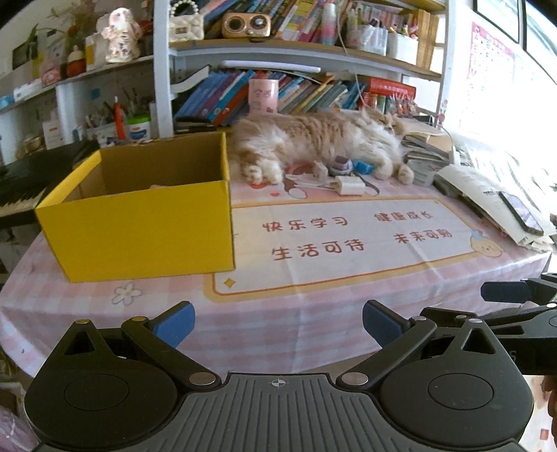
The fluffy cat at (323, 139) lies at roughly 22.6 inches from the camera.
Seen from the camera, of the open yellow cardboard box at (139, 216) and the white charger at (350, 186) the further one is the white charger.
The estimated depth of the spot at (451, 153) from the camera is 23.9 inches.
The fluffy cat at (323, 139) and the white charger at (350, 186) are 6.7 inches apart.
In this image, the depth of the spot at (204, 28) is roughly 21.4 inches.
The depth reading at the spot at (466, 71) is 34.6 inches.
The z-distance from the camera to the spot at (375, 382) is 2.3 inches.
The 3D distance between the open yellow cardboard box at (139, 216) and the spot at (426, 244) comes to 15.8 inches.
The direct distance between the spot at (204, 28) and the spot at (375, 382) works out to 33.4 inches.
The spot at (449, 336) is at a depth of 2.9 inches.
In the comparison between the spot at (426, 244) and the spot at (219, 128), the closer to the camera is the spot at (426, 244).
